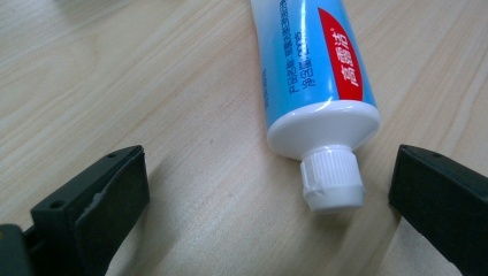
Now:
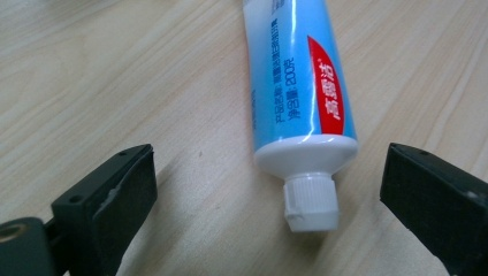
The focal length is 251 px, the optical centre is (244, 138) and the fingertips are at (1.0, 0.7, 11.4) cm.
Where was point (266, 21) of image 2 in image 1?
[274, 2]
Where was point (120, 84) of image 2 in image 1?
[131, 77]
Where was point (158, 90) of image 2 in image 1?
[168, 81]
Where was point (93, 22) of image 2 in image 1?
[105, 22]
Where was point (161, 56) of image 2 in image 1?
[171, 50]
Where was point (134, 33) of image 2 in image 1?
[144, 31]
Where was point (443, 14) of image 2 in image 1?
out of view
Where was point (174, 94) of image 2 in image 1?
[184, 85]
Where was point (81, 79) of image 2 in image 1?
[92, 75]
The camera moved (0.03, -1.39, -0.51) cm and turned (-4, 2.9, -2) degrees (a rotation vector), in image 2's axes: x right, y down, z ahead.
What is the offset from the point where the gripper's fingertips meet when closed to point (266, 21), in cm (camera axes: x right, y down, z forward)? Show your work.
Match in image 1: (274, 2)
Lens distortion: small
Corrected for the turn = (274, 2) rotated by (4, -2.9, 2) degrees = (267, -20)
Parallax in y = -20 − 21 = -41 px
Pixels from centre = -20 − 138 = -158 px
Depth = (focal length × move down − pixels from centre × move ahead) ÷ parallax = (251 × (-1.39) − (-158) × (-0.51)) ÷ (-41) = (-348.89 − 80.58) ÷ (-41) = -429.47 ÷ (-41) = 10.5 cm
Right of the camera = (x − centre x) × depth ÷ focal length = (266 − 244) × 10.5 ÷ 251 = 0.9 cm
Down from the camera = (y − centre y) × depth ÷ focal length = (21 − 138) × 10.5 ÷ 251 = -4.9 cm
From the fingertips = (right, down, depth) − fingertips = (0.9, -4.9, 10.5) − (1.0, 0.7, 11.4) = (-0.1, -5.6, -0.9) cm
Is that point where the fingertips would close? no
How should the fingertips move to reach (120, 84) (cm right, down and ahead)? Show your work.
Match in image 1: (131, 77)
Lens distortion: small
Corrected for the turn = (131, 77) rotated by (4, -2.9, 2) degrees = (115, 52)
Parallax in y = 52 − 84 = -32 px
Pixels from centre = 52 − 138 = -86 px
Depth = (focal length × move down − pixels from centre × move ahead) ÷ parallax = (251 × (-1.39) − (-86) × (-0.51)) ÷ (-32) = (-348.89 − 43.86) ÷ (-32) = -392.75 ÷ (-32) = 12.3 cm
Right of the camera = (x − centre x) × depth ÷ focal length = (120 − 244) × 12.3 ÷ 251 = -6.1 cm
Down from the camera = (y − centre y) × depth ÷ focal length = (84 − 138) × 12.3 ÷ 251 = -2.6 cm
From the fingertips = (right, down, depth) − fingertips = (-6.1, -2.6, 12.3) − (1.0, 0.7, 11.4) = (-7.1, -3.3, 0.9) cm
Is that point where the fingertips would close? no
